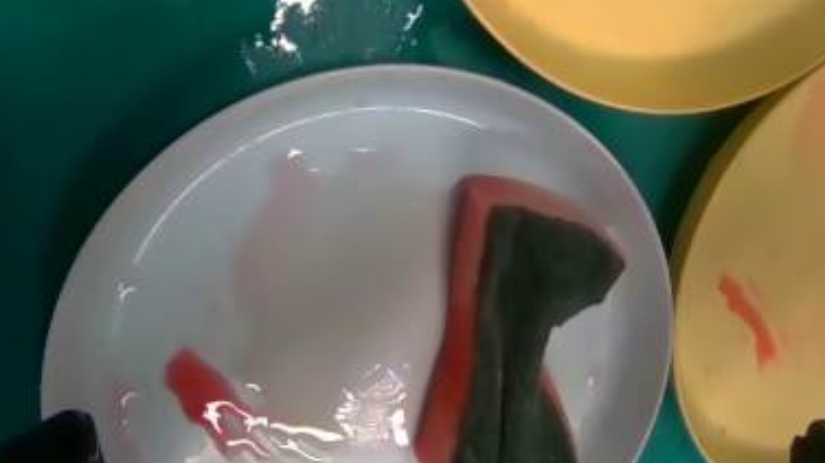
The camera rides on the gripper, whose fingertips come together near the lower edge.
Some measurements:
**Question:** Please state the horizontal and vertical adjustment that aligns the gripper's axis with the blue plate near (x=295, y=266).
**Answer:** 45 millimeters to the left / 38 millimeters down

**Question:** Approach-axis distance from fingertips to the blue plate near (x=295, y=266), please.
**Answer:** 109 millimeters

